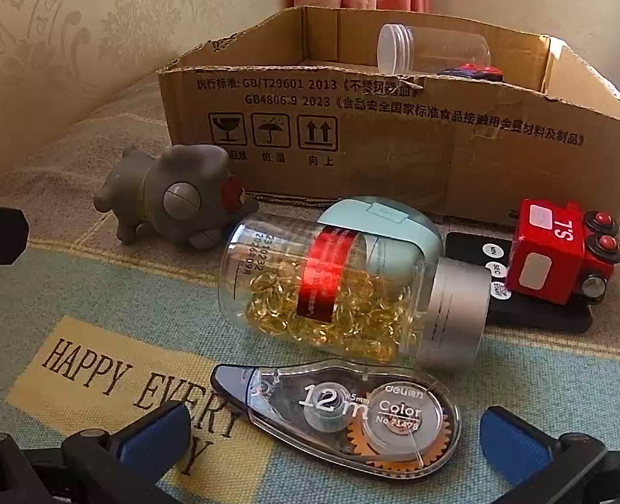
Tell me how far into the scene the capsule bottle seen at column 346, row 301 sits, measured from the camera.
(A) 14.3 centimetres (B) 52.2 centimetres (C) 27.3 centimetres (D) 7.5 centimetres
(A) 14.3 centimetres
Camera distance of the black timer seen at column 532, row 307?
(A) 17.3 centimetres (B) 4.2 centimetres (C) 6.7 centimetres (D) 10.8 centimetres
(A) 17.3 centimetres
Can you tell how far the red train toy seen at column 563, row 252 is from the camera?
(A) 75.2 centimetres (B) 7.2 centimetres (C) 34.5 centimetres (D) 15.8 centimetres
(D) 15.8 centimetres
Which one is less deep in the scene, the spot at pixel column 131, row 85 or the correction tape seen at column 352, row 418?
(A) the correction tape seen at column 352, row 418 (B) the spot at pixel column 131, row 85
(A) the correction tape seen at column 352, row 418
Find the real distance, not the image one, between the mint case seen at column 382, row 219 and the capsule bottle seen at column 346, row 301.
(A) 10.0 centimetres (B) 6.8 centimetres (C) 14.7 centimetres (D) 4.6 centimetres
(B) 6.8 centimetres
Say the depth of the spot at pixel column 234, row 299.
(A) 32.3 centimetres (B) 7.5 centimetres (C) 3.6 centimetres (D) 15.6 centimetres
(D) 15.6 centimetres
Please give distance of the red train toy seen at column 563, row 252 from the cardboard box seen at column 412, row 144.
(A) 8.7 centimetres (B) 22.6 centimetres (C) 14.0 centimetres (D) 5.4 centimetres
(A) 8.7 centimetres
